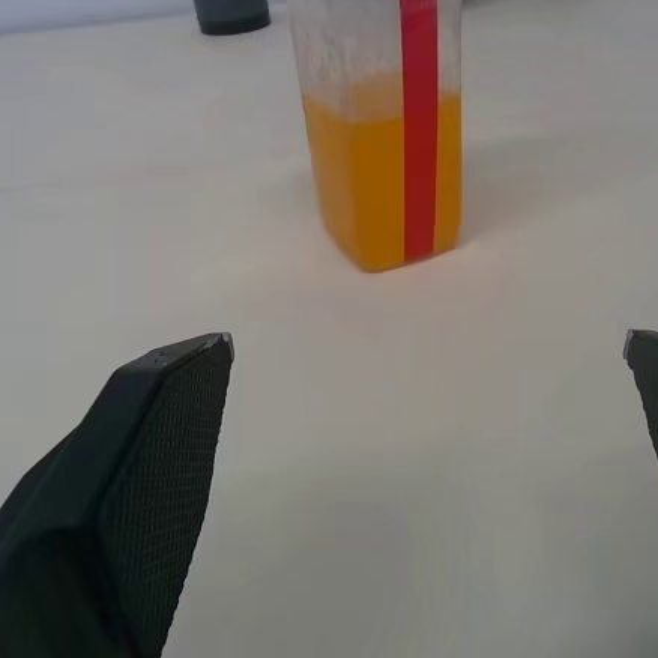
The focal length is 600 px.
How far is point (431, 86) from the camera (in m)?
0.188
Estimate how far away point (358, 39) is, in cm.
17.4
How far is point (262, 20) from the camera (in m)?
0.516
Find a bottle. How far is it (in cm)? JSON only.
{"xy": [380, 96], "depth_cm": 18.6}
